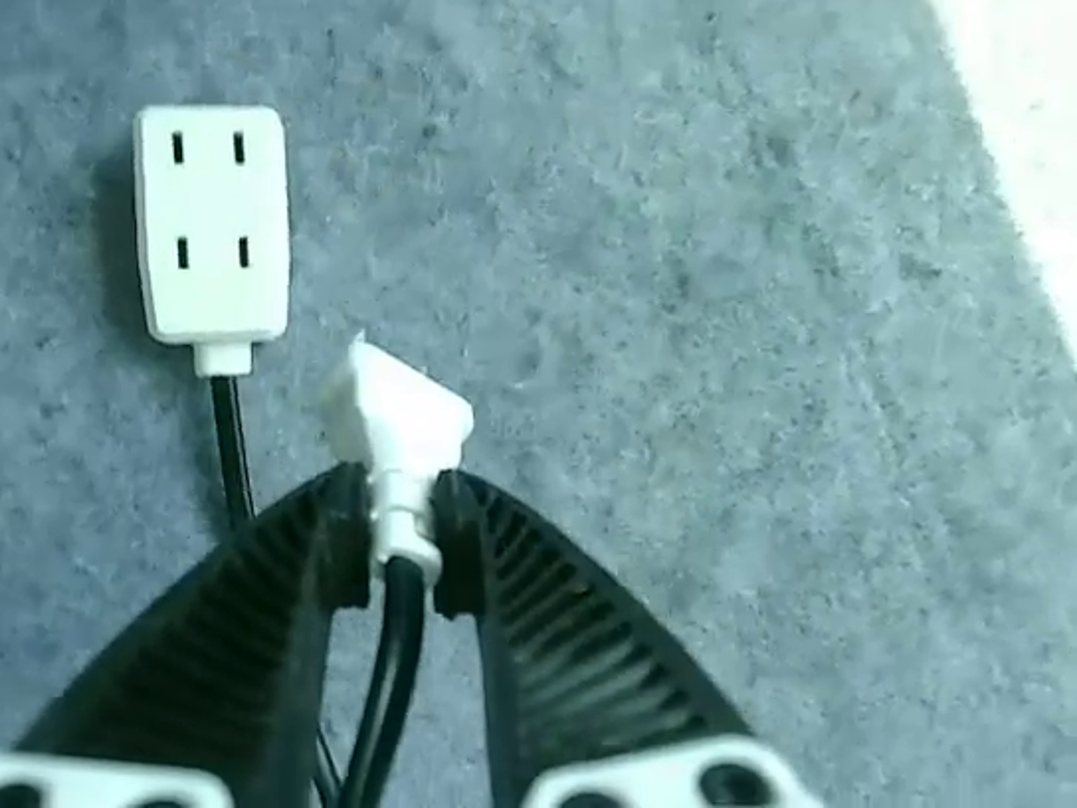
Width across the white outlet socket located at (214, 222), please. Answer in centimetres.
2.9
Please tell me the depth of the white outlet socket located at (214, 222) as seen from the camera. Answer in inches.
7.0
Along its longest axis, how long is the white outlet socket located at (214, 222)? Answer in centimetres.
4.8
